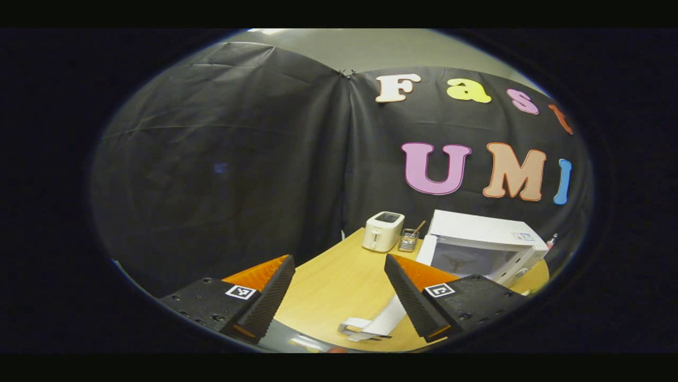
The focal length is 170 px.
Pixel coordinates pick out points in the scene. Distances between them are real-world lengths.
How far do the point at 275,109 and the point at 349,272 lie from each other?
760mm

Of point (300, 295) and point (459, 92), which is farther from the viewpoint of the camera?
point (459, 92)

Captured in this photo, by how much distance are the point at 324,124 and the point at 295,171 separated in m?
0.33

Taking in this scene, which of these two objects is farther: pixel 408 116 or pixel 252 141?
pixel 408 116

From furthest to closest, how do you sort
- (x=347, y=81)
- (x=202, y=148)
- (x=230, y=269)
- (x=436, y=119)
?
(x=347, y=81) > (x=436, y=119) > (x=230, y=269) > (x=202, y=148)

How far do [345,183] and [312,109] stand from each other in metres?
0.50

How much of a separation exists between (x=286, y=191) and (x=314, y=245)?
0.36 m

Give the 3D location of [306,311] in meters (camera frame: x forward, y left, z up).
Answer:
(0.340, 0.089, -0.353)

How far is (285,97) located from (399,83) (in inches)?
23.98

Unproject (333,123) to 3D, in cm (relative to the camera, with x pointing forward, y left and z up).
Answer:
(83.4, 3.4, 42.3)

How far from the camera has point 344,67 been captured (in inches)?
34.76

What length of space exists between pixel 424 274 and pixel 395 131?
2.732 ft

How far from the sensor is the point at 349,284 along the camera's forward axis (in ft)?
1.56

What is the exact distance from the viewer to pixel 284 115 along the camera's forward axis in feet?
1.98

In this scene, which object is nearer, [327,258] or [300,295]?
[300,295]

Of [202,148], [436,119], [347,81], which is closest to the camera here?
[202,148]

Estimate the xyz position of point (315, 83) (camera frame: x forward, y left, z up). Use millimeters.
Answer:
(681, 124, 632)

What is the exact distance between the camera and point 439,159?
652mm

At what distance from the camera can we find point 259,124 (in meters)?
0.53

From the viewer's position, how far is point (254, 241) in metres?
0.58

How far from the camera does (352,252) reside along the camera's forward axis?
680 mm

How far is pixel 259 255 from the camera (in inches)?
23.74

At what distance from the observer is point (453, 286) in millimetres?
63
